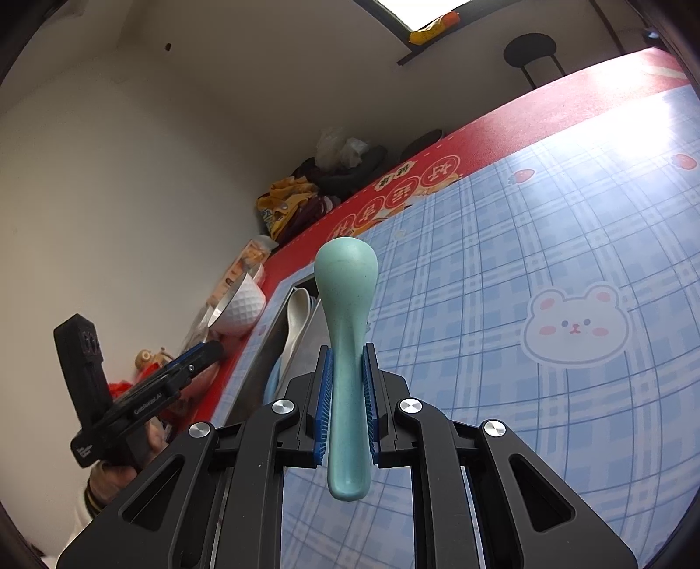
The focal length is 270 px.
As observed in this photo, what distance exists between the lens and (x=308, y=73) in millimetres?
917

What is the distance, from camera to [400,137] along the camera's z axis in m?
1.04

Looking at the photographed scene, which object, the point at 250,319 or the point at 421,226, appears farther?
the point at 250,319

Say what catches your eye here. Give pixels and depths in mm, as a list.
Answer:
- tray (280, 324): 320 mm
- green spoon (348, 315): 128 mm

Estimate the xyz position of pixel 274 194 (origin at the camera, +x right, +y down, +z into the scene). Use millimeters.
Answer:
(-287, -391, 1030)

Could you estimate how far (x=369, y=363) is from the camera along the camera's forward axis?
10.4 centimetres

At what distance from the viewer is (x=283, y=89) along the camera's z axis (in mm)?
997

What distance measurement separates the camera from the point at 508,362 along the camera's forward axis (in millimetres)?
125

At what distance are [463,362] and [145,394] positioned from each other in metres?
0.21

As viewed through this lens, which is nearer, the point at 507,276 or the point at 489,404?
the point at 489,404

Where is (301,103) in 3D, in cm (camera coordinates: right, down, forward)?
(-20.8, -88.1, 104.2)

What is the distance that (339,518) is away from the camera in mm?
128

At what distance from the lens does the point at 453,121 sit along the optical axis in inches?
35.54

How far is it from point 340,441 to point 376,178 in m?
1.08

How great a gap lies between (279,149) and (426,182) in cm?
117.8

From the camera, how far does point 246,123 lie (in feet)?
3.77

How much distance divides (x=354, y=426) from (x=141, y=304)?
860 mm

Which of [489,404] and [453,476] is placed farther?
[489,404]
